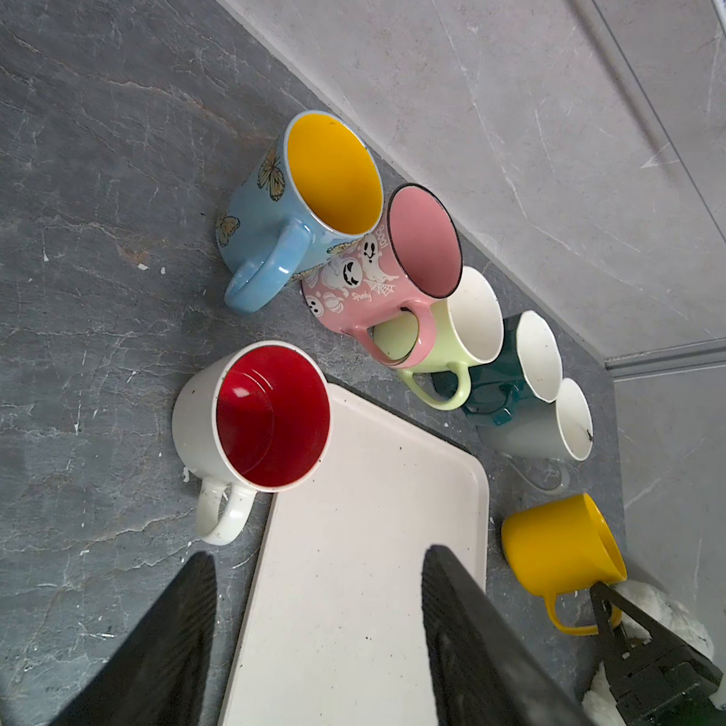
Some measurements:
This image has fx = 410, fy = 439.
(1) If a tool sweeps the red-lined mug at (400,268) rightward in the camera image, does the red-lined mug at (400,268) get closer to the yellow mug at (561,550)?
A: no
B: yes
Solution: B
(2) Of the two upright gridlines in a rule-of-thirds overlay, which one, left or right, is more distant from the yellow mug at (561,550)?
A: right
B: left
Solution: B
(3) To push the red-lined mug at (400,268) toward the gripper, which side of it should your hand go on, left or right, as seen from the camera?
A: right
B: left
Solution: A
